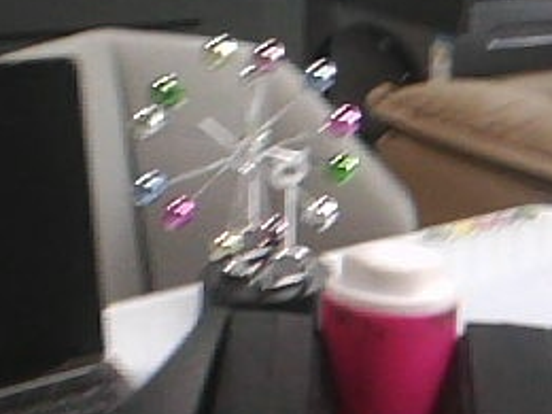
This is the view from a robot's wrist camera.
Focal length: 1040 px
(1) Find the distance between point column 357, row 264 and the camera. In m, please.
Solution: 0.109 meters.
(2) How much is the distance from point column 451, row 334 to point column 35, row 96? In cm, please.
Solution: 60.8 centimeters.
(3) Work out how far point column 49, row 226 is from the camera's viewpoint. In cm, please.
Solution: 70.2 centimeters.
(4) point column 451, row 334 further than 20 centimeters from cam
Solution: No.
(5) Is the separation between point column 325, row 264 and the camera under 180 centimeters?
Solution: Yes.
